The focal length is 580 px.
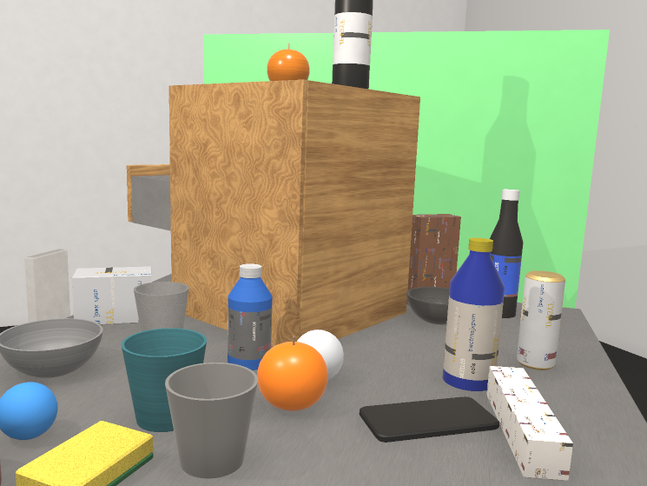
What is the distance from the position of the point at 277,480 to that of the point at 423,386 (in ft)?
0.92

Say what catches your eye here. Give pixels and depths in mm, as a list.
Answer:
- bottle (249, 318): 767 mm
- cup (157, 369): 586 mm
- bowl (426, 309): 980 mm
- ball (26, 410): 562 mm

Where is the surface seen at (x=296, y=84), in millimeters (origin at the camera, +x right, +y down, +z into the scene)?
(-36, -213, 783)

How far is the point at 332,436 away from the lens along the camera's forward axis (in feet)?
2.02

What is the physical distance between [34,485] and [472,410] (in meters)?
0.46

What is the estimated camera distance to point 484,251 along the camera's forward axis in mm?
729

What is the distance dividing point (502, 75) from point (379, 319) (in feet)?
1.96

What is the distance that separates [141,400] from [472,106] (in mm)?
938

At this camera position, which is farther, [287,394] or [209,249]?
[209,249]

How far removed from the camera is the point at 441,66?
124.8 centimetres

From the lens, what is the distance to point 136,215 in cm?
110.3

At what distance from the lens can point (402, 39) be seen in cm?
126.0

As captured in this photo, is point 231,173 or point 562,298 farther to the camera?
point 231,173

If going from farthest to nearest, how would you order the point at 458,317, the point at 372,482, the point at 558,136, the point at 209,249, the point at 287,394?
the point at 558,136, the point at 209,249, the point at 458,317, the point at 287,394, the point at 372,482

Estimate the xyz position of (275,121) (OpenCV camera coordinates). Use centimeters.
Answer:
(-6.7, -17.1, 81.5)

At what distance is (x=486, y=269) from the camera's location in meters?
0.73

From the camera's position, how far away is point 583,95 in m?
1.19

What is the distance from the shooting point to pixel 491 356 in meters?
0.74
